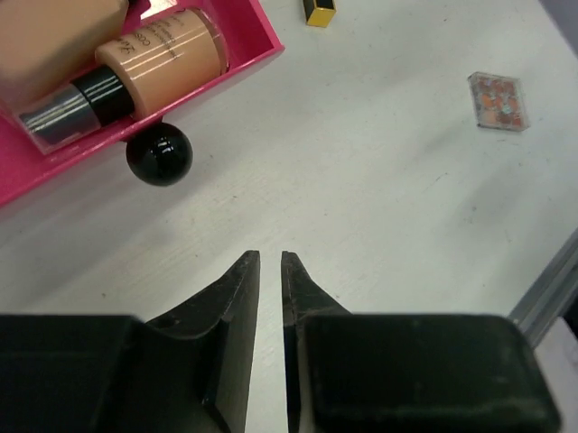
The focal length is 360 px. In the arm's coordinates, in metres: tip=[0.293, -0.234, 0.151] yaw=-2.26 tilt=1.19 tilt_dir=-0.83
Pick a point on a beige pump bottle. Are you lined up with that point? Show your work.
Beige pump bottle: at (51, 38)
Going straight down, the gripper lands at: (216, 286)
Gap right in the picture: about -0.098 m
Gap up in the picture: about 0.093 m
Picture right, in the arm's axes = (cos(yaw), sin(yaw)) = (cos(-2.26), sin(-2.26)) = (-0.636, -0.772)
Picture up, in the arm's axes = (-sin(yaw), cos(yaw)) = (0.772, -0.636)
Move = gap right * picture right + gap up * picture up = -0.098 * (-0.636, -0.772) + 0.093 * (0.772, -0.636) = (0.134, 0.017) m
New position = tip + move = (0.293, -0.234) + (0.134, 0.017) = (0.427, -0.217) m
Distance to move = sqrt(0.134^2 + 0.017^2) = 0.135 m
Lined up (within 0.02 m)? 0.135 >= 0.02, so no
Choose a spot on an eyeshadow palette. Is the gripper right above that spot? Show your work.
Eyeshadow palette: at (498, 103)
Going straight down, the gripper lands at: (216, 286)
Gap right in the picture: about 0.322 m
Gap up in the picture: about 0.228 m
Picture right, in the arm's axes = (cos(yaw), sin(yaw)) = (cos(-2.26), sin(-2.26)) = (-0.636, -0.772)
Picture up, in the arm's axes = (-sin(yaw), cos(yaw)) = (0.772, -0.636)
Move = gap right * picture right + gap up * picture up = 0.322 * (-0.636, -0.772) + 0.228 * (0.772, -0.636) = (-0.029, -0.394) m
New position = tip + move = (0.293, -0.234) + (-0.029, -0.394) = (0.264, -0.628) m
Distance to move = sqrt((-0.029)^2 + (-0.394)^2) = 0.395 m
Lined up (within 0.02 m)? 0.395 >= 0.02, so no
